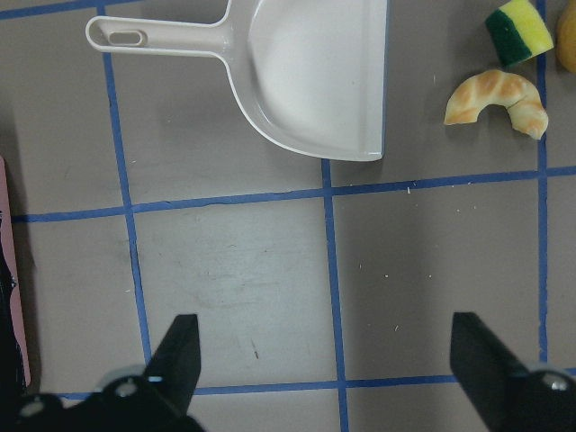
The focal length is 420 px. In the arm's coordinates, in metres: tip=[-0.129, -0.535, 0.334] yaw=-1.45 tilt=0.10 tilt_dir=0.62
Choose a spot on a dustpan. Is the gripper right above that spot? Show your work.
Dustpan: pixel (302, 60)
Spot straight below the gripper: (325, 213)
Gap right in the picture ≈ -0.024 m
Gap up in the picture ≈ 0.170 m
Picture right, in the arm's axes = (cos(yaw), sin(yaw)) = (cos(-1.45), sin(-1.45)) = (0.121, -0.993)
Picture up, in the arm's axes = (-sin(yaw), cos(yaw)) = (0.993, 0.121)
Move = gap right × picture right + gap up × picture up = -0.024 × (0.121, -0.993) + 0.170 × (0.993, 0.121) = (0.166, 0.044) m
Goal = tip + move = (-0.129, -0.535) + (0.166, 0.044) = (0.037, -0.491) m
Distance to move = √(0.166² + 0.044²) = 0.172 m
Lined up (within 0.02 m)? 0.172 ≥ 0.02, so no
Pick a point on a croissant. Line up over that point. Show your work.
Croissant: pixel (490, 87)
Spot straight below the gripper: (325, 213)
Gap right in the picture ≈ 0.170 m
Gap up in the picture ≈ 0.131 m
Picture right, in the arm's axes = (cos(yaw), sin(yaw)) = (cos(-1.45), sin(-1.45)) = (0.121, -0.993)
Picture up, in the arm's axes = (-sin(yaw), cos(yaw)) = (0.993, 0.121)
Move = gap right × picture right + gap up × picture up = 0.170 × (0.121, -0.993) + 0.131 × (0.993, 0.121) = (0.151, -0.153) m
Goal = tip + move = (-0.129, -0.535) + (0.151, -0.153) = (0.022, -0.688) m
Distance to move = √(0.151² + (-0.153)²) = 0.215 m
Already lined up (within 0.02 m)? 0.215 ≥ 0.02, so no
